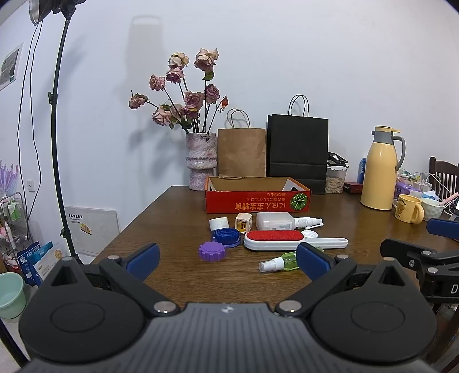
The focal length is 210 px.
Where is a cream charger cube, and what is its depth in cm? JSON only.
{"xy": [243, 223], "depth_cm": 49.7}
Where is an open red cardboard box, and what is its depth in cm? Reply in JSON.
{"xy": [252, 201], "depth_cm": 62.8}
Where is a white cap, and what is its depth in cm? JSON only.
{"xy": [219, 223], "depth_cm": 48.7}
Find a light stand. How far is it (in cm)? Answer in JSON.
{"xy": [54, 143], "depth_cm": 62.3}
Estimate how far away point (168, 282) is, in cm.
32.3
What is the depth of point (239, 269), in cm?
36.4
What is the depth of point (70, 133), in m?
0.95
